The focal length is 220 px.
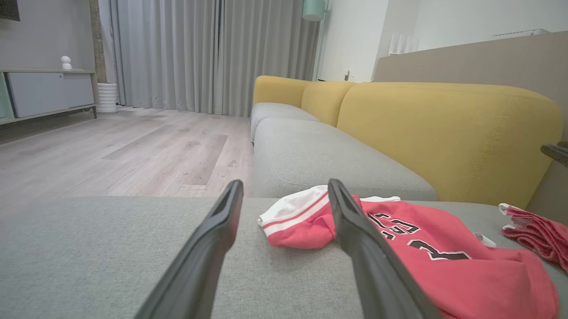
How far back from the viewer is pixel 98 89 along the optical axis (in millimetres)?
2379

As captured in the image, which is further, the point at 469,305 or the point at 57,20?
the point at 57,20

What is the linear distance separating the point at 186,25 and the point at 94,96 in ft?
5.267

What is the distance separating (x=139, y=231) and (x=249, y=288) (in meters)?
0.177

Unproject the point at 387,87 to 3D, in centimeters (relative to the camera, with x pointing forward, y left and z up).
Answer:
(113.4, -54.2, 43.3)

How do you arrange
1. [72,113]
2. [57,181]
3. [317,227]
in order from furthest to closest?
[72,113] > [57,181] > [317,227]

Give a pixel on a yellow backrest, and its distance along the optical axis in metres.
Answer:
(444, 132), 0.735 metres

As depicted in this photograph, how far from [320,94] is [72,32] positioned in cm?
276.6

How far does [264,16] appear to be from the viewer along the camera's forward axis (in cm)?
308.8

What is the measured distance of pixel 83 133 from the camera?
1770mm

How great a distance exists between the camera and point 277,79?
104.06 inches

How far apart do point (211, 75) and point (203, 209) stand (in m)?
3.403

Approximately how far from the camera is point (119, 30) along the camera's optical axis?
285.4 cm

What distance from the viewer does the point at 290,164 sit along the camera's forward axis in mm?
678

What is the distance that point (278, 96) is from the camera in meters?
2.680

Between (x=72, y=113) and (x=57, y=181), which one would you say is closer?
(x=57, y=181)

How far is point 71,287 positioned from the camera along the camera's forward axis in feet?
0.651

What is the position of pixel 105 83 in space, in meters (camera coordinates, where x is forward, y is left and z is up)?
(2.514, 2.141, 1.044)
